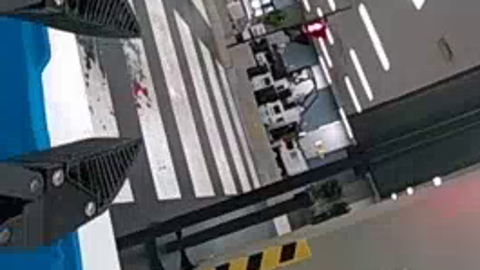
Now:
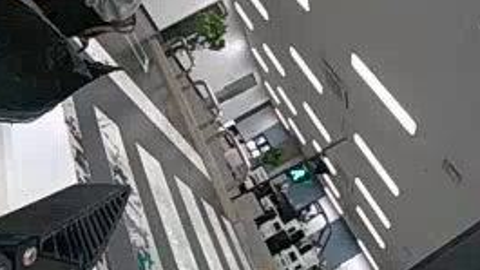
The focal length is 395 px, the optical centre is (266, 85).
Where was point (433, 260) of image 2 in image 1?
[405, 98]
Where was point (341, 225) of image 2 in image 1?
[327, 93]
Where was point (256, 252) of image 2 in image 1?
[243, 98]
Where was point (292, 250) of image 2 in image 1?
[277, 104]
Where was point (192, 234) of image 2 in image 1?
[186, 67]
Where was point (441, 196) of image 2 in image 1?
[428, 74]
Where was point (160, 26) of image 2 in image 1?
out of view
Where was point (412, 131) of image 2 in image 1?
[418, 5]
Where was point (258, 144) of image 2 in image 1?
[262, 3]
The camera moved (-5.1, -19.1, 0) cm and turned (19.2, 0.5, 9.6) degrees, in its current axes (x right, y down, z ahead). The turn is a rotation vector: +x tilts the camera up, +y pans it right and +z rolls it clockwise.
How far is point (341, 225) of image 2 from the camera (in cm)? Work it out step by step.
In image 1: (327, 93)
Lens distortion: small
With the camera's turn undone = (327, 93) rotated by (-19.2, -0.5, -9.6) degrees = (339, 220)
Shift in y = 220 - 225 = -5 px, too small to triangulate
Depth ≈ 917.6 cm
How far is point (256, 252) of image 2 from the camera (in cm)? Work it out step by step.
In image 1: (243, 98)
Lens distortion: small
With the camera's turn undone = (243, 98) rotated by (-19.2, -0.5, -9.6) degrees = (252, 241)
Shift in y = 241 - 252 = -11 px
Pixels from centre = 241 - 85 = 156 px
Depth = (focal length * move down - pixels from centre * move ahead) / shift = (395 * (-19.1) - 156 * 0) / (-11) = (-7544.5 - 0) / (-11) = -7544.5 / (-11) = 685.9 cm
